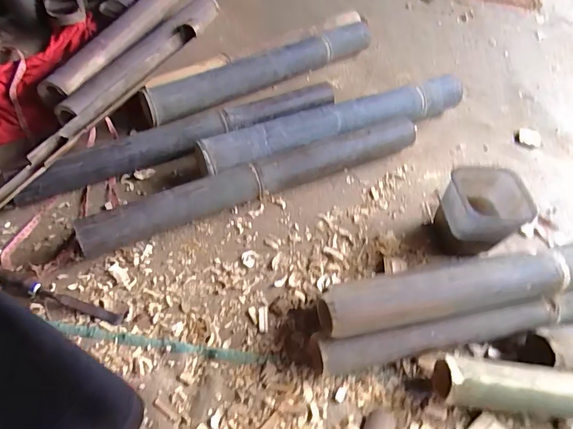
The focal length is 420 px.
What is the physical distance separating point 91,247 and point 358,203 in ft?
1.548

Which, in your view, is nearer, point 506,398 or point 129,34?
point 506,398

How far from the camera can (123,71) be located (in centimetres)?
86.7

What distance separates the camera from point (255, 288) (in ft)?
2.227

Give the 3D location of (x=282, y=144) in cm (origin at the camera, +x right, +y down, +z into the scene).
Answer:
(-0.9, -13.0, 78.5)

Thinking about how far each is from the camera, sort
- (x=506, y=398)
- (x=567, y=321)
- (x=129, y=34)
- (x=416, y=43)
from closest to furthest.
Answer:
(x=506, y=398), (x=567, y=321), (x=129, y=34), (x=416, y=43)

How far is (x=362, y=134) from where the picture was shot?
2.700 feet

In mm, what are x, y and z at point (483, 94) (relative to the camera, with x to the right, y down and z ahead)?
(436, -269, 980)

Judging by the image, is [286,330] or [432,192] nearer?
[286,330]

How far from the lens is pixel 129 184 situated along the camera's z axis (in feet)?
2.525

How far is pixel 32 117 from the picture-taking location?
32.26 inches

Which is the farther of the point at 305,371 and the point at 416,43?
the point at 416,43

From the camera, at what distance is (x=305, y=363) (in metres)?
0.601

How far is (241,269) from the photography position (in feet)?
2.278

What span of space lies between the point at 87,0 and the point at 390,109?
862mm

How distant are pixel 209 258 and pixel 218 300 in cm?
7.6

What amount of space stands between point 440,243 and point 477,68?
54.6 cm

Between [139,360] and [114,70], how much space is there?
608mm

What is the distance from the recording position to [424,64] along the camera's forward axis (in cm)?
103.6

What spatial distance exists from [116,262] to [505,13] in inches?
46.11

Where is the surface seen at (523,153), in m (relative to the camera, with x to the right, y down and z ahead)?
(0.485, -0.125, 0.909)

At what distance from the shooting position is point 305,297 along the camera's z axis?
2.215 ft

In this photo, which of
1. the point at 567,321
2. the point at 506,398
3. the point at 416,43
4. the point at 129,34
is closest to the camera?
the point at 506,398
